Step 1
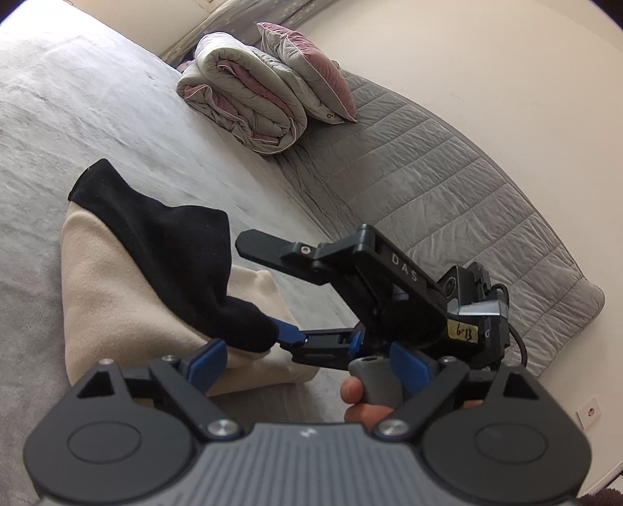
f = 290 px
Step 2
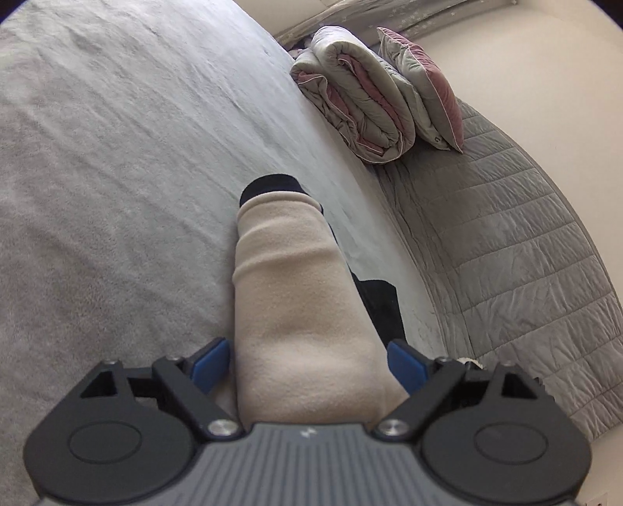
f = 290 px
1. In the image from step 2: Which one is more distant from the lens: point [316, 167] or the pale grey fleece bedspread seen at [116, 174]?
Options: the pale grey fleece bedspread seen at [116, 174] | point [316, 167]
point [316, 167]
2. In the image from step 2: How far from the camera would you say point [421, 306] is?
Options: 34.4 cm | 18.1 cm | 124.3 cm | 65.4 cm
65.4 cm
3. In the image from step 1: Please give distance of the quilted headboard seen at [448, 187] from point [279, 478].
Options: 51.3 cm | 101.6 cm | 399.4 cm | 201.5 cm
101.6 cm
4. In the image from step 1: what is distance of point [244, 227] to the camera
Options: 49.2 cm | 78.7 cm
49.2 cm
